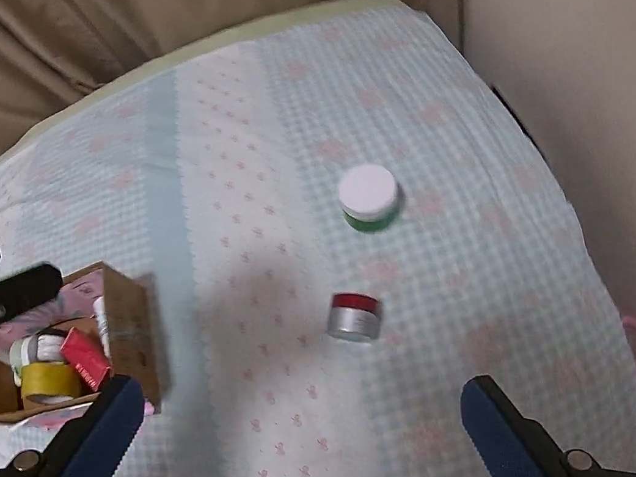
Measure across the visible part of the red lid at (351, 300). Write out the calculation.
True span ~ 5.1 cm
Opposite edges: (332, 298), (379, 305)
Span in the image = sqrt((379 - 332)**2 + (305 - 298)**2) = 48 px
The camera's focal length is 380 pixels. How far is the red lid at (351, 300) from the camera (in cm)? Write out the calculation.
Depth = focal length * true span / span in the image = 380 * 5.1 / 48 = 40.4 cm
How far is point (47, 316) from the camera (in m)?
0.477
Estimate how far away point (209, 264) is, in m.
0.490
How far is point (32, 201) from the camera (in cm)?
65.0
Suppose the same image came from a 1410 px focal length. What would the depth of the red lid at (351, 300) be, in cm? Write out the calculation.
Depth = focal length * true span / span in the image = 1410 * 5.1 / 48 = 149.8 cm
